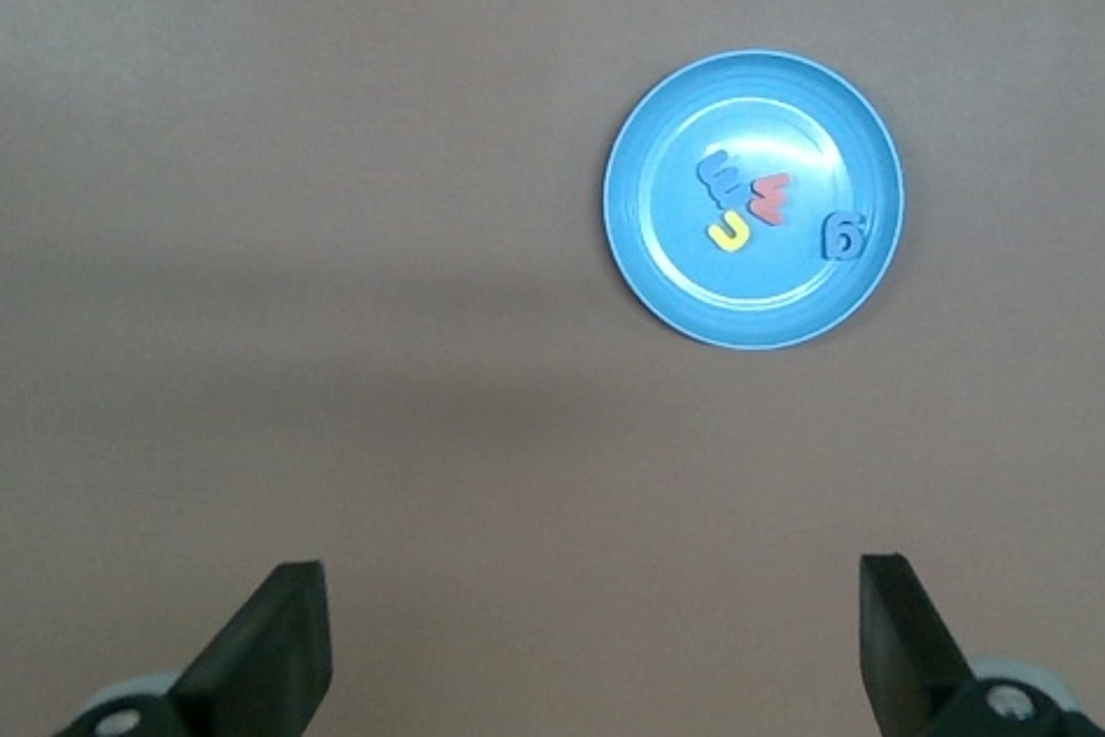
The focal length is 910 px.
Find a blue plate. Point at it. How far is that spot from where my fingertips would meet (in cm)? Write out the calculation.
Where the fingertips would meet: at (595, 570), depth ≈ 16.4 cm
Blue plate: at (751, 180), depth ≈ 60.8 cm
Forward = object depth - fingertip depth = 60.8 - 16.4 = 44.4 cm
Right of the fingertips ≈ 7.6 cm
Down from the fingertips ≈ -10.1 cm
Total distance = √(forward² + right² + down²) = √(44.4² + 7.6² + (-10.1)²) = 46.2 cm
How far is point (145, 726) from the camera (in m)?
0.102
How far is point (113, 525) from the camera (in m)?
0.636
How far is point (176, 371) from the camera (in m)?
0.627
